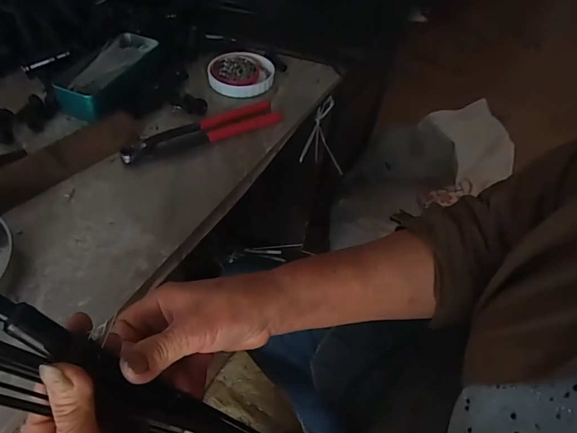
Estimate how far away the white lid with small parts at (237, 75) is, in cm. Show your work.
Endpoints: (206, 73), (275, 73)
Physical size: about 9.3 cm
Size in the image = 275 - 206 = 69 px
Focal length: about 410 px
Depth = focal length * physical size / size in the image = 410 * 9.3 / 69 = 55.3 cm
